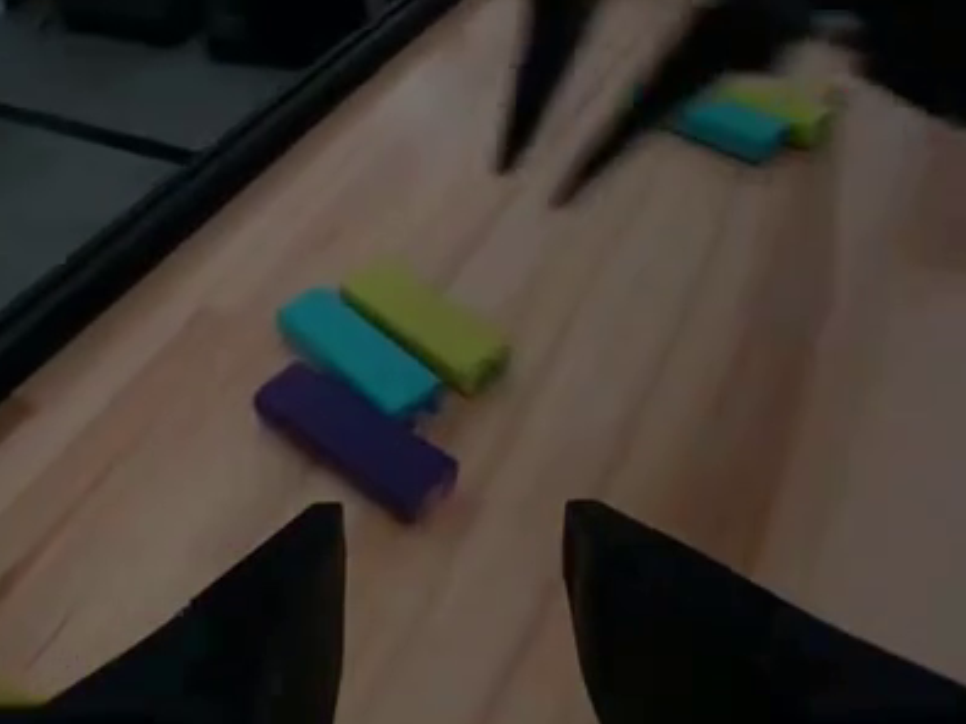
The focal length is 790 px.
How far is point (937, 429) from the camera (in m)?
0.27
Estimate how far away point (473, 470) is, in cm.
27.2
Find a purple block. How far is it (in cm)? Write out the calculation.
Pixel: (316, 412)
Edges: (335, 468), (375, 409)
Size in pixels = sqrt((375 - 335)^2 + (468 - 409)^2) = 71 px
True size ≈ 2.5 cm
Depth = focal length * true size / size in pixels = 790 * 2.5 / 71 = 27.8 cm
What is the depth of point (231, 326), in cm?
33.4
